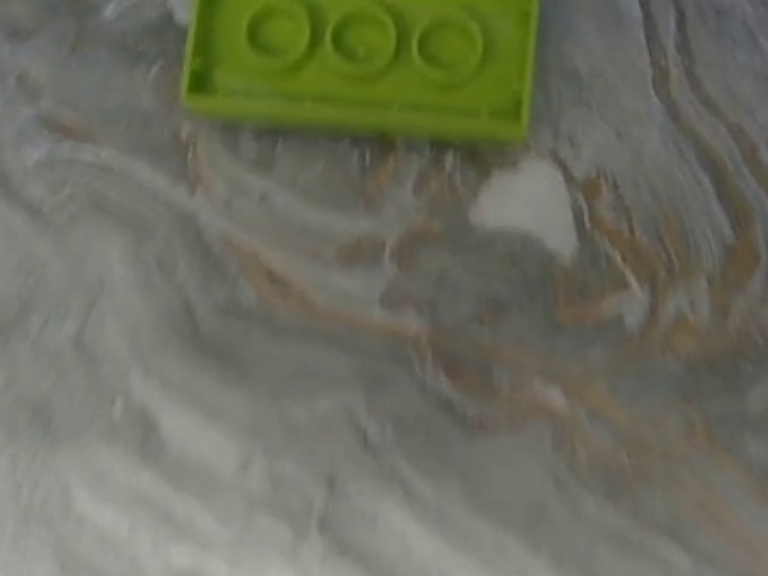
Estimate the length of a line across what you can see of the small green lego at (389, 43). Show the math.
Real size: about 6.4 cm
Endpoints: (191, 30), (533, 54)
Size in pixels = sqrt((533 - 191)^2 + (54 - 30)^2) = 343 px
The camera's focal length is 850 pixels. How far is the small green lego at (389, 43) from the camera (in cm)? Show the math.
Distance from the camera = focal length * real size / size in pixels = 850 * 6.4 / 343 = 15.9 cm
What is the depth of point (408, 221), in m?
0.17
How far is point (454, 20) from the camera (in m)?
0.15
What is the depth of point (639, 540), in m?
0.16
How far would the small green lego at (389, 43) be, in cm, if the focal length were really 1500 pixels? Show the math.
Distance from the camera = focal length * real size / size in pixels = 1500 * 6.4 / 343 = 28.0 cm
